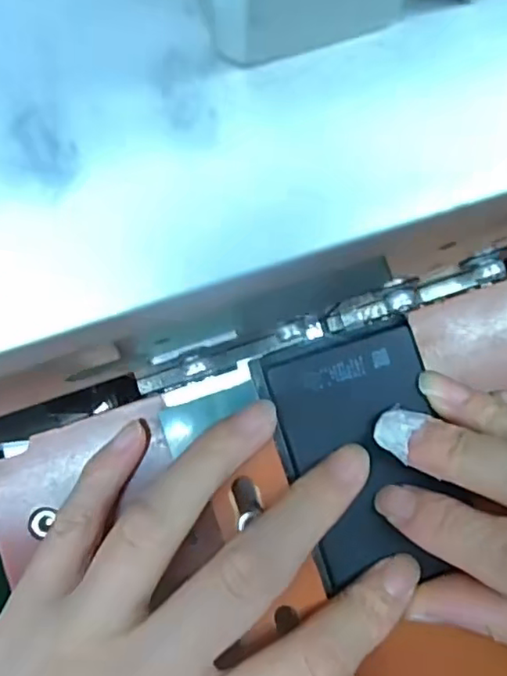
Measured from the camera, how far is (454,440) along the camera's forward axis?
16.7 cm

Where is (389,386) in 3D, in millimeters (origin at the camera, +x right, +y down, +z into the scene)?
(41, 15, 185)

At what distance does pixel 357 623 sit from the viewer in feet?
0.530

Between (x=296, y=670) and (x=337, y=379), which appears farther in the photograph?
(x=337, y=379)

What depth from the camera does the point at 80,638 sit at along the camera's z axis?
15.0 centimetres

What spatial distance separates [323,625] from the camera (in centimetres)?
15.9

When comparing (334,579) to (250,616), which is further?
(334,579)

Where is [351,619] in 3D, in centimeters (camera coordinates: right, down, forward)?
(2.6, 7.5, 16.2)

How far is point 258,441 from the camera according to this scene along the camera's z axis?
0.167m

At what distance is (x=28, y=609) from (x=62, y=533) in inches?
0.82

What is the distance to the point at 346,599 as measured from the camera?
16.7cm

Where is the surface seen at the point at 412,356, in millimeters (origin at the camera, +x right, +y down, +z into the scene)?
(49, 6, 188)

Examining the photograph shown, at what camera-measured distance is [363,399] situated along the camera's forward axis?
0.184 m

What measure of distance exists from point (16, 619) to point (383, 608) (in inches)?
3.92

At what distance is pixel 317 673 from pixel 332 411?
7.0 cm

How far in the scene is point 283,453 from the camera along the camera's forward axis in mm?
179

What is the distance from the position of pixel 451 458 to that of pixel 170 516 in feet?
0.252

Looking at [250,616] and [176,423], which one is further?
[176,423]

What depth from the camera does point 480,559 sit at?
0.154 m

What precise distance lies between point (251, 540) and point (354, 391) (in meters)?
0.056
